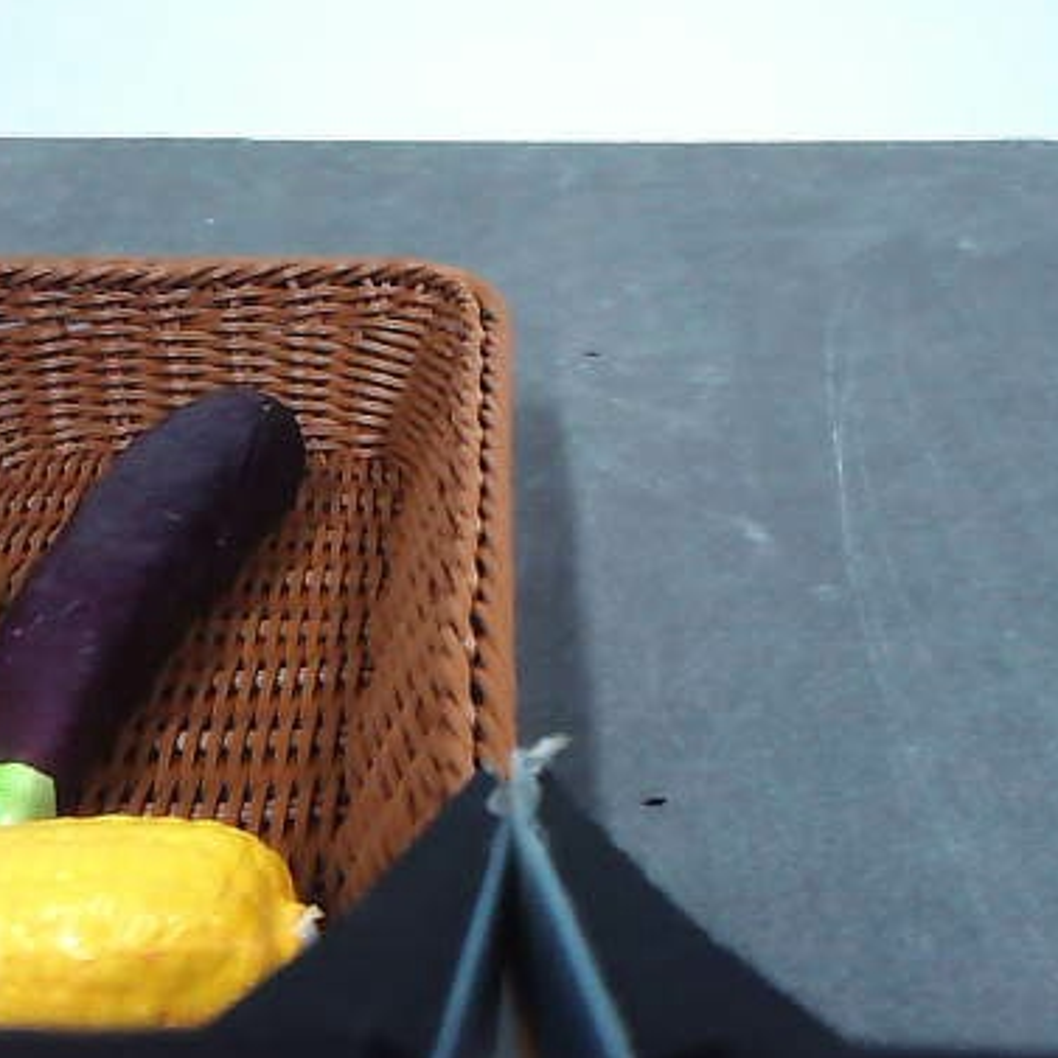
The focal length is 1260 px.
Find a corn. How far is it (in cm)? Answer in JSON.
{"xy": [71, 921], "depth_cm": 19.9}
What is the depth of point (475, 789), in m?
0.121
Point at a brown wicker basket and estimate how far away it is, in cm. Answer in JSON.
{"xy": [332, 702], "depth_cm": 31.1}
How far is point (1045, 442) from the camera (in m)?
0.434
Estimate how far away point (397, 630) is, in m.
0.299
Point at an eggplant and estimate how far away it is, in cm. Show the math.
Location: (158, 540)
Opposite edges: (42, 561), (169, 653)
Size in pixels = sqrt((169 - 42)^2 + (653 - 561)^2) = 157 px
Actual size: about 3.6 cm
Depth = focal length * actual size / size in pixels = 1260 * 3.6 / 157 = 28.9 cm
